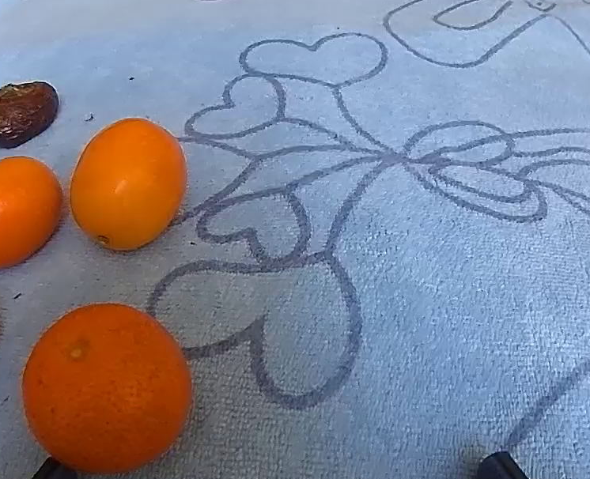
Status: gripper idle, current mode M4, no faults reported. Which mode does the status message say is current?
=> The current mode is M4.
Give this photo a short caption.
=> Orange fruits on a blue heart-patterned cloth
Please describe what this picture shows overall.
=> Several orange fruits and a dark brown, wrinkled item sit along the left side of a light blue, fuzzy cloth. The cloth has dark line drawings of hearts and loops, and much of its right side is clear. Dark tips, likely part of the gripper, poke in at the bottom edge.
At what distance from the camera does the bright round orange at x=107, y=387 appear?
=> Estimated at 9.0 centimeters.
